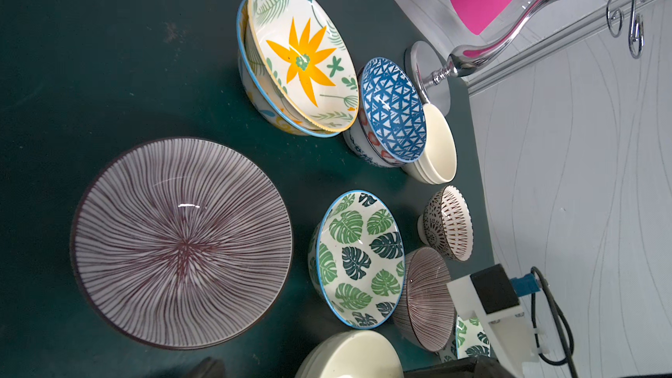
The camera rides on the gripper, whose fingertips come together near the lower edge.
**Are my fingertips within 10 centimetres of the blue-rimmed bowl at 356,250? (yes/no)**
no

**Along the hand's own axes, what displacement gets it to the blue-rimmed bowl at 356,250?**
right by 0.6 centimetres, then down by 6.8 centimetres, then forward by 19.1 centimetres

